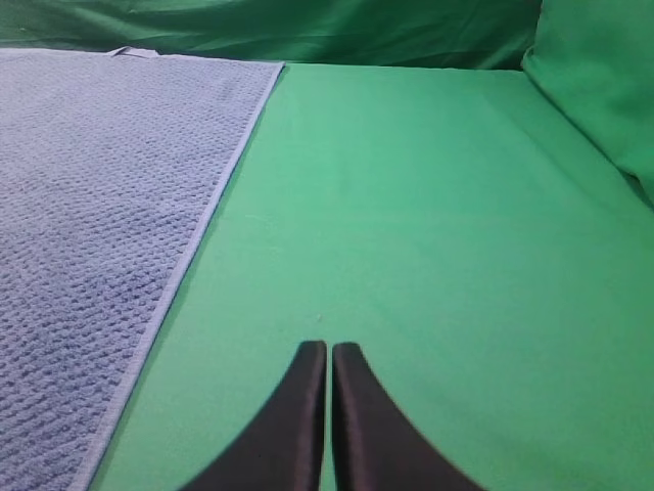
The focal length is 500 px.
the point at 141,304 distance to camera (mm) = 312
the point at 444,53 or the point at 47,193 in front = point at 47,193
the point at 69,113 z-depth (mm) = 534
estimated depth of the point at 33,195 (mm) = 403
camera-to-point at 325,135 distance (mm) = 505
